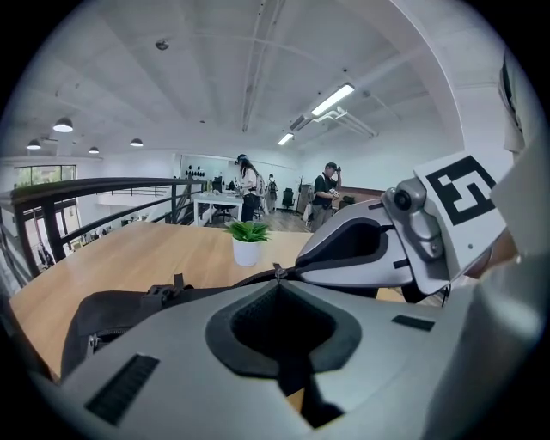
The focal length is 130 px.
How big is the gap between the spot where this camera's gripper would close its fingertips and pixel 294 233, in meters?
0.737

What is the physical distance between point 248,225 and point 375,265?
375 millimetres

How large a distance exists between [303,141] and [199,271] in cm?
536.3

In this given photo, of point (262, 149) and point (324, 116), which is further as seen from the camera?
point (262, 149)

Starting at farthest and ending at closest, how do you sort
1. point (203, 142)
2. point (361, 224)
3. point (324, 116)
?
point (203, 142), point (324, 116), point (361, 224)

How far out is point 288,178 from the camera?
5600mm

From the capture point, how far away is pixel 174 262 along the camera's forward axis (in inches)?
13.68

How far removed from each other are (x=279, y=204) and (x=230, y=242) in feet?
17.228

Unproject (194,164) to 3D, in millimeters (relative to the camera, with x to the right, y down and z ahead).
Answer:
(-3649, -2430, 5075)

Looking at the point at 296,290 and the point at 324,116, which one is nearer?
the point at 296,290

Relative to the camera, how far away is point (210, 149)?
4.848 meters

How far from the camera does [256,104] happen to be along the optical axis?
299.6 centimetres

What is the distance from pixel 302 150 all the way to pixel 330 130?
2080 millimetres

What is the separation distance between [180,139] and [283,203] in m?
5.205

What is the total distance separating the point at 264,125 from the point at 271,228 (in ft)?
12.684

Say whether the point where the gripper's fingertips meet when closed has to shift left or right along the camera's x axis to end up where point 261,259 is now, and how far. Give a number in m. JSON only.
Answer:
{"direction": "left", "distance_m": 0.059}

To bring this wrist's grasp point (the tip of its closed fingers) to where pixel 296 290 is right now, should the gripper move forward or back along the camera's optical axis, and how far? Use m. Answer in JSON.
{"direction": "back", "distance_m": 0.024}

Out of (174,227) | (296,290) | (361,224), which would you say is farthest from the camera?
(174,227)

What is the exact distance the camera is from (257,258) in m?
0.431

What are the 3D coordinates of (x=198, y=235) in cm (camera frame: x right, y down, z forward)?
(-37.0, 8.7, 57.3)

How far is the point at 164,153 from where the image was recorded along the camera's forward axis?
4109mm

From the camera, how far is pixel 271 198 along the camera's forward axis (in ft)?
17.244

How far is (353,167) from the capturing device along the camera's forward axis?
305.2 cm

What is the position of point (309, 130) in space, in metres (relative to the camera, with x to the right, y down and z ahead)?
(1.096, -2.793, 3.575)

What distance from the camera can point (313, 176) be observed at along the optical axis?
471.7 centimetres

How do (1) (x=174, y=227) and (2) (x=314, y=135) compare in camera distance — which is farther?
(2) (x=314, y=135)

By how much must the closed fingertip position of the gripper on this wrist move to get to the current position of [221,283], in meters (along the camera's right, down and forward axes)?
(-0.155, 0.125, 0.207)
